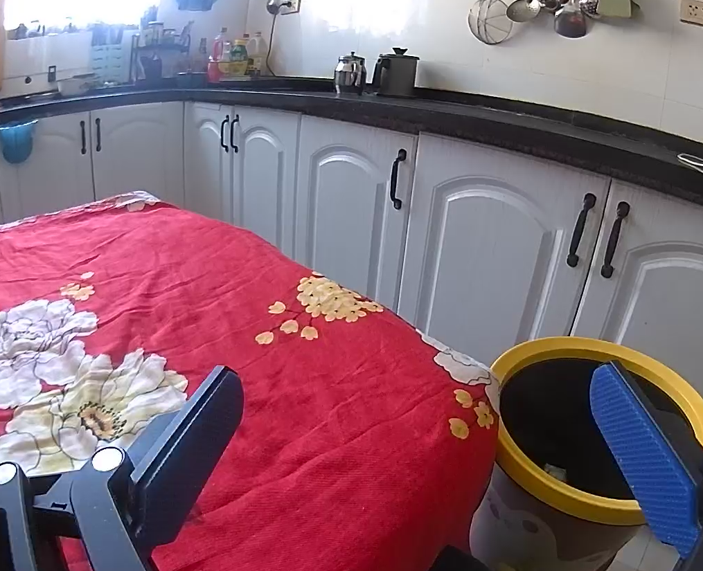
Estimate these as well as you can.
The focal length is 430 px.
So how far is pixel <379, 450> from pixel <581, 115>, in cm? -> ~114.7 centimeters
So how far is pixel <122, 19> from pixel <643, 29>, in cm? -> ~223.4 centimeters
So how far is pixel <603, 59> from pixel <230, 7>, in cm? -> ~195.8 centimeters
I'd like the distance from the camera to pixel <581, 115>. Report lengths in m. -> ~1.018 meters
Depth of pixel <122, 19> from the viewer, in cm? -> ~161.7 centimeters
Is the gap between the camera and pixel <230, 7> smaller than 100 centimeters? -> No
